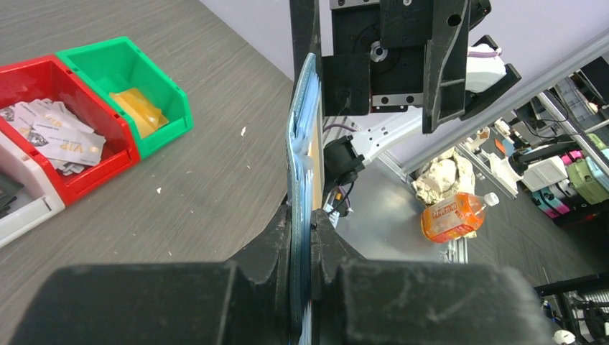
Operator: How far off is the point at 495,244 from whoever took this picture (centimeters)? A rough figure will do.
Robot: Approximately 294 centimeters.
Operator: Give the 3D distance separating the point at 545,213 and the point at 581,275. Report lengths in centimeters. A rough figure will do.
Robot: Approximately 81 centimeters.
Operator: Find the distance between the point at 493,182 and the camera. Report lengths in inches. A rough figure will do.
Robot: Approximately 52 inches.
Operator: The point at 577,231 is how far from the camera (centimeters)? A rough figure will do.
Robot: Approximately 458 centimeters.
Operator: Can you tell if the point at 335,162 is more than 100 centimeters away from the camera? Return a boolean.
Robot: False
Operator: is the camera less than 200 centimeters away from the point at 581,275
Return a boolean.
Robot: False
